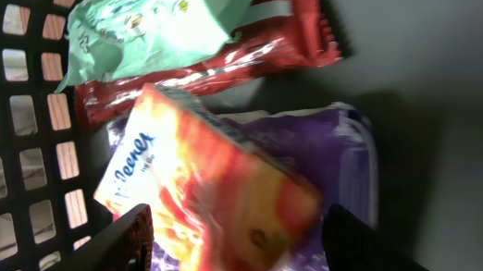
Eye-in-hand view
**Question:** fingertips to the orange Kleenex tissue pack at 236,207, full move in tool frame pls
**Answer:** Right: 0.1cm, up: 0.3cm, forward: 0.3cm.

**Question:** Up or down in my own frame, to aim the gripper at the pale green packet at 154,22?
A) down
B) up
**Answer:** B) up

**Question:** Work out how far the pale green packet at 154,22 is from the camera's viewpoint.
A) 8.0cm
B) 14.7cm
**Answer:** B) 14.7cm

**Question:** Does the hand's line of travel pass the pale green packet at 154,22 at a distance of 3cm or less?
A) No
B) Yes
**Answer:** A) No

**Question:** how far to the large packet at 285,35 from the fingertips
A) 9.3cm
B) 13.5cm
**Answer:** A) 9.3cm

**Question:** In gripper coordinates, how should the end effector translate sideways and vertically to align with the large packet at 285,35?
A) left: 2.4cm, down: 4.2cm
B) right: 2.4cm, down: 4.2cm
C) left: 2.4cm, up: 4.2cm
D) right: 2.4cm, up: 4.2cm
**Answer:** D) right: 2.4cm, up: 4.2cm

